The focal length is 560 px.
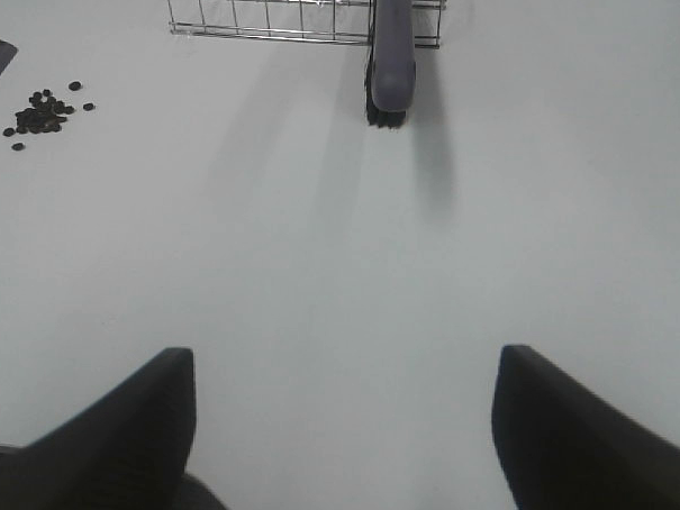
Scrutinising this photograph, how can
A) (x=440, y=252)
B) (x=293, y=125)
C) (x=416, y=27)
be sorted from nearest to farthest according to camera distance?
(x=440, y=252) → (x=293, y=125) → (x=416, y=27)

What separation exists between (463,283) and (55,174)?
344mm

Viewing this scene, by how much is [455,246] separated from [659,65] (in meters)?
0.337

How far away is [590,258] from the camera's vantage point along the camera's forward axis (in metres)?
0.420

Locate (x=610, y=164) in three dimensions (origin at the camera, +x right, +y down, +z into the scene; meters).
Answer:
(0.232, -0.078, 0.483)

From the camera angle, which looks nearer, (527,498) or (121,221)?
(527,498)

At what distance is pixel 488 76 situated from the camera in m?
0.559

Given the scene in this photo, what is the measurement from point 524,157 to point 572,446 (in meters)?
0.433

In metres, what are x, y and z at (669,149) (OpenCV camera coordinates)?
(0.289, -0.093, 0.495)

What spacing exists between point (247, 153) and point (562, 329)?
29.0 centimetres

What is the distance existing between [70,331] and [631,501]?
37.9cm

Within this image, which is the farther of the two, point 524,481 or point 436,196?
point 436,196

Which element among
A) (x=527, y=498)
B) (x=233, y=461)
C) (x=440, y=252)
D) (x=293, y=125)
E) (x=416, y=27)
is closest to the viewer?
(x=527, y=498)

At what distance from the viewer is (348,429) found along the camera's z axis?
340mm

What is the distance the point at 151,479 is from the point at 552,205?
1.368ft

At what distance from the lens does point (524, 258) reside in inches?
16.50

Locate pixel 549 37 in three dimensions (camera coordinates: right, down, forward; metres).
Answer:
(0.225, -0.234, 0.603)

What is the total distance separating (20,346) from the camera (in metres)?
0.375

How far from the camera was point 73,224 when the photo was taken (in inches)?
17.28

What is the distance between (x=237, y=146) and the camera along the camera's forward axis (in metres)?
0.494

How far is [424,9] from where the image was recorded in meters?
0.632

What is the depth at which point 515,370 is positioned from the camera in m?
0.109

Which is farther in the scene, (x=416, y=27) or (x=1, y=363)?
(x=416, y=27)
